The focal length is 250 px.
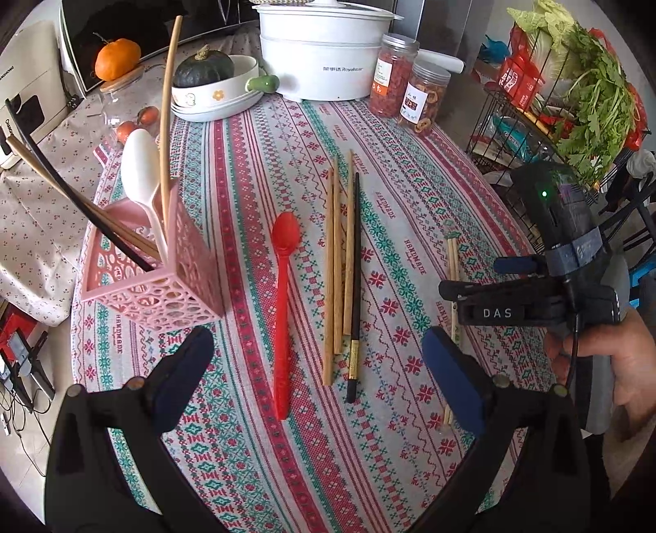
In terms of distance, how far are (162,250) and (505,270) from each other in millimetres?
325

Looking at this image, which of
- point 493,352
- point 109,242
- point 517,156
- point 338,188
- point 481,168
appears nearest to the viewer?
point 109,242

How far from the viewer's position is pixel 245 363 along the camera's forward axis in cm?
18.5

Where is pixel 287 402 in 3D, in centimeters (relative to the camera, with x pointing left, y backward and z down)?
(2.3, -17.0, 11.0)

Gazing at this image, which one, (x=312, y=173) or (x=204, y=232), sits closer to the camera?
(x=204, y=232)

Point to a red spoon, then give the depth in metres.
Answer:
[283,295], 0.205 metres

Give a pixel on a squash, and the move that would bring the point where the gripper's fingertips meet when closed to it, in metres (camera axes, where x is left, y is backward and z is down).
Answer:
[206,69], offset (0.162, -0.136, -0.312)

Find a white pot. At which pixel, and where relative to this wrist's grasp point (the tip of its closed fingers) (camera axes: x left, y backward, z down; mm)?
(324, 53), offset (-12, -146, -330)

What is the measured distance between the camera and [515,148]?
1.088 ft

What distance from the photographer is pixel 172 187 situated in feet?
0.471

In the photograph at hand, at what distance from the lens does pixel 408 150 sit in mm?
324

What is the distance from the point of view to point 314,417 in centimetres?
16.6

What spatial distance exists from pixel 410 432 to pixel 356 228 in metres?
0.197

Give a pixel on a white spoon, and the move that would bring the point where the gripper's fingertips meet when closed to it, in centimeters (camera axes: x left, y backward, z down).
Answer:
(140, 172), offset (11.4, 0.4, -9.0)

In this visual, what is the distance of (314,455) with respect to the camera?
0.150 metres

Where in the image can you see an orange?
(117,66)

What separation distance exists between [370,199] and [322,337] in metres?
0.158

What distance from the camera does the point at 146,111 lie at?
0.318 metres

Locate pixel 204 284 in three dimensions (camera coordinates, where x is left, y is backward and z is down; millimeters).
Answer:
(84, -177, 20)

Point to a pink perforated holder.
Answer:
(156,283)

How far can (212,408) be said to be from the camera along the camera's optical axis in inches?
6.44

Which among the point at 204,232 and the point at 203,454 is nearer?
the point at 203,454

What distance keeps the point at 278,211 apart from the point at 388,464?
26.0 cm
